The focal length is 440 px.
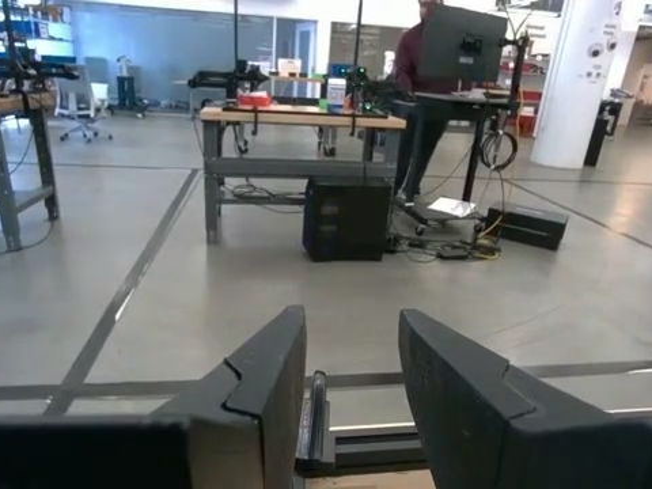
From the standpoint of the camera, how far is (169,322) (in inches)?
78.56

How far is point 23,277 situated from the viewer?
2.27 m

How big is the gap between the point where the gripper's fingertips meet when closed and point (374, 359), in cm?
181.7

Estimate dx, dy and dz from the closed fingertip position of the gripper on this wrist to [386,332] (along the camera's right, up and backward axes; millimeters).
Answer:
(272, -388, -1947)

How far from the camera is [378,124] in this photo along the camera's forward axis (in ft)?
9.07

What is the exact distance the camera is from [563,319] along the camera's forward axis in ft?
7.37

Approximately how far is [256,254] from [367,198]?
2.567ft

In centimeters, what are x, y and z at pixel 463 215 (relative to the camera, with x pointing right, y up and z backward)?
(105.7, 22.4, -341.8)

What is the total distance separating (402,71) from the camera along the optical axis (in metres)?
3.18

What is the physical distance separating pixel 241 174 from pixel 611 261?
2.56m

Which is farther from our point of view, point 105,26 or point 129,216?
point 105,26

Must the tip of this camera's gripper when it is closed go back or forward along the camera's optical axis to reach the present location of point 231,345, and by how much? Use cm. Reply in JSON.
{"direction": "forward", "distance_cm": 175.1}

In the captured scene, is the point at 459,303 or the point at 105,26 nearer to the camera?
the point at 459,303

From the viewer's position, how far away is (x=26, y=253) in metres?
2.56

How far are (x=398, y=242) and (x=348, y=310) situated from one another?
1037mm

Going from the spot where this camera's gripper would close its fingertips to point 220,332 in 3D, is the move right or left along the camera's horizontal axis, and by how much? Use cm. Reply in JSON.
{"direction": "left", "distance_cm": 48.1}

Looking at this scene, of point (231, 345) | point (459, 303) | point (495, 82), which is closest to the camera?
point (231, 345)

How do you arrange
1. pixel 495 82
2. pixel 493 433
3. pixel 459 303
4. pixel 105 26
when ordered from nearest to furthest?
1. pixel 493 433
2. pixel 459 303
3. pixel 495 82
4. pixel 105 26

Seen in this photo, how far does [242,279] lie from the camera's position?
2453mm

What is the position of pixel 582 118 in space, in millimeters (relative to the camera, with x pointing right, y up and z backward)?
(3124, 1536, -5442)

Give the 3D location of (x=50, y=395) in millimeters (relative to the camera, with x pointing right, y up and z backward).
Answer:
(-965, -531, -1494)

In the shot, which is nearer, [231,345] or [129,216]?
[231,345]

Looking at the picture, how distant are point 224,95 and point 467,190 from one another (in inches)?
82.25

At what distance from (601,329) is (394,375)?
116.3 centimetres

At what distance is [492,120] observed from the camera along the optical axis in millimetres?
3217

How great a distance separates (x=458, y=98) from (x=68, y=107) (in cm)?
490.8

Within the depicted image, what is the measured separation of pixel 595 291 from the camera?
8.452 ft
